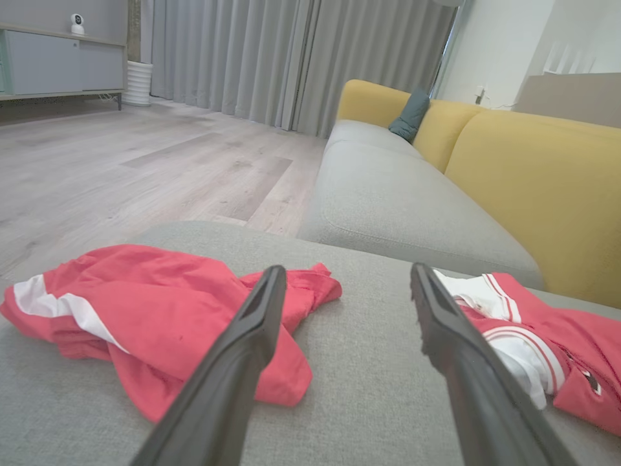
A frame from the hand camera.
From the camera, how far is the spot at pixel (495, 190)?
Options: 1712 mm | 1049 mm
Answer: 1049 mm
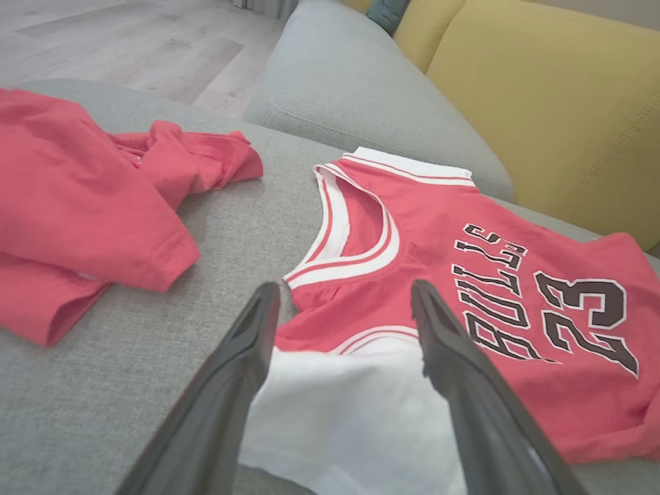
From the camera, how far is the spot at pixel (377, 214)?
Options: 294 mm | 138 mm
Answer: 294 mm
